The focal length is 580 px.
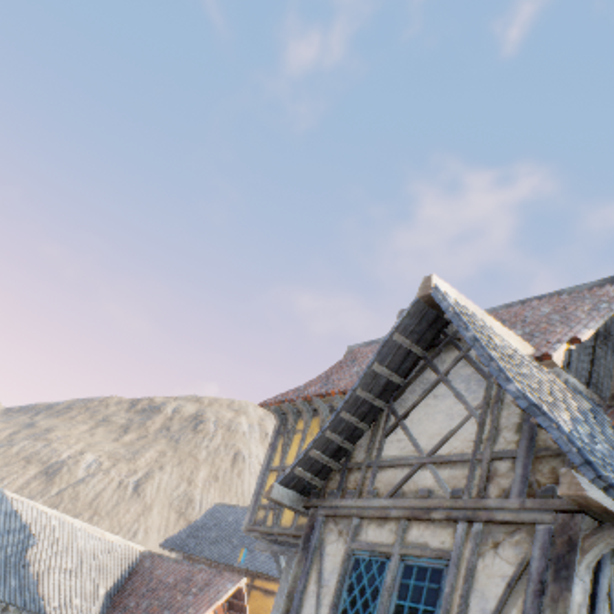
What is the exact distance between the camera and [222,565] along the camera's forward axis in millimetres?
22369

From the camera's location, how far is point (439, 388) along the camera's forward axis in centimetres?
809

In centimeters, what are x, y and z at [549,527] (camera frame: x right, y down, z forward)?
(227, 215, 574)

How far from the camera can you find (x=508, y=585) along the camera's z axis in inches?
223

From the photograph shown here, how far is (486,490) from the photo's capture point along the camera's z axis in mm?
6579

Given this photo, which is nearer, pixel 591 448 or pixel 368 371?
pixel 591 448

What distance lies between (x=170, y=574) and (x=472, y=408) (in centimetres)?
1517

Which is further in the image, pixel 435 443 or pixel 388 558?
pixel 435 443

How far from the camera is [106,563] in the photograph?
18.7 m

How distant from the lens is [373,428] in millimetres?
8601

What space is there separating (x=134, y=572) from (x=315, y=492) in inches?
550

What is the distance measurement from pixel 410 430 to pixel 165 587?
13.9m

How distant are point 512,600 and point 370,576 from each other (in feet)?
6.39

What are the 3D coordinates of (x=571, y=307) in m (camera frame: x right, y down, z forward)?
(4.54, 0.19, 11.45)

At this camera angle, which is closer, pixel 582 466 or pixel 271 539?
pixel 582 466

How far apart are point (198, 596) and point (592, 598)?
571 inches

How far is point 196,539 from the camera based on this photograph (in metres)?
24.3

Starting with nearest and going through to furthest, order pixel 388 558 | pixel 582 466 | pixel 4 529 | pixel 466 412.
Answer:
pixel 582 466, pixel 388 558, pixel 466 412, pixel 4 529

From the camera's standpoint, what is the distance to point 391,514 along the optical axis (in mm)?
7307

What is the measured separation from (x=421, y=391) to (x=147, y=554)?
648 inches

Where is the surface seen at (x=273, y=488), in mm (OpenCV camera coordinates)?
(-520, 2810, 8617)

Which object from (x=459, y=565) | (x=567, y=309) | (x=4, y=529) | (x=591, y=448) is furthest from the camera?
(x=4, y=529)

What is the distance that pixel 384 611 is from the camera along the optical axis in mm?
6535
